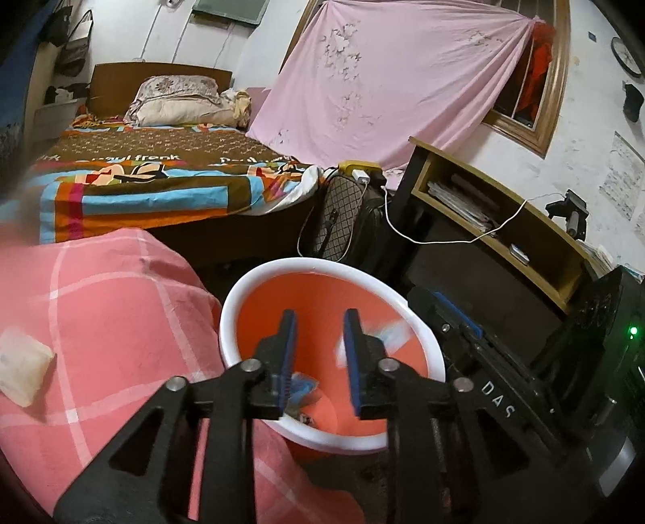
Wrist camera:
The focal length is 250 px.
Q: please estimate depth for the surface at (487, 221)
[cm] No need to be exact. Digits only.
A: 53
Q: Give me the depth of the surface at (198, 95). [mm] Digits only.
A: 1444
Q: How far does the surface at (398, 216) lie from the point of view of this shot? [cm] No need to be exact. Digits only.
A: 68
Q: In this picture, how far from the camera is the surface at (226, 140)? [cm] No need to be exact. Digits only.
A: 127
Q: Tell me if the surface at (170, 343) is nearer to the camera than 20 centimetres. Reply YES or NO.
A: YES
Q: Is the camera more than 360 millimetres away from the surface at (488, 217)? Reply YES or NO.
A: YES
